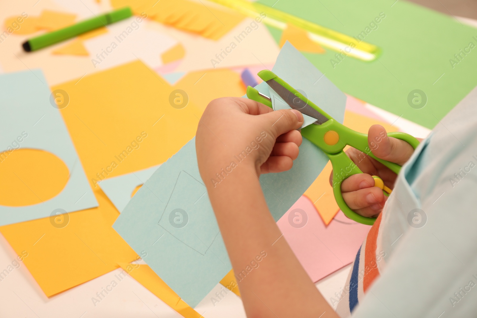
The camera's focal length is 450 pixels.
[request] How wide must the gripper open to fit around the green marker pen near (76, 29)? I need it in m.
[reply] Something like 0.011 metres.
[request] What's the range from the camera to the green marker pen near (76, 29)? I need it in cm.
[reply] Looks like 50.4 centimetres.
